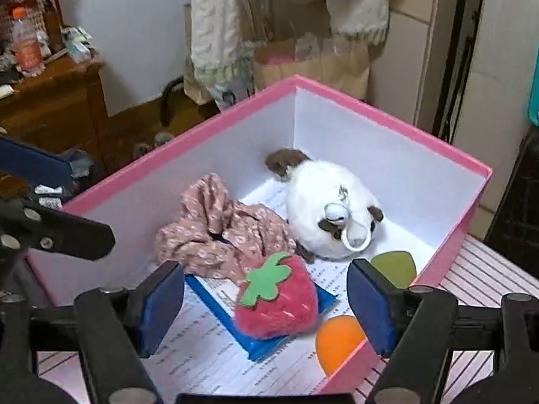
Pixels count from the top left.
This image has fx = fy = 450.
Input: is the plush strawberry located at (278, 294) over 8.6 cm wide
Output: No
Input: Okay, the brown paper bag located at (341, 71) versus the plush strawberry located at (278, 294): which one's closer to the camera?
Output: The plush strawberry
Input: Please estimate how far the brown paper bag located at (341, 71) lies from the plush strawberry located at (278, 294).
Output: Roughly 98 cm
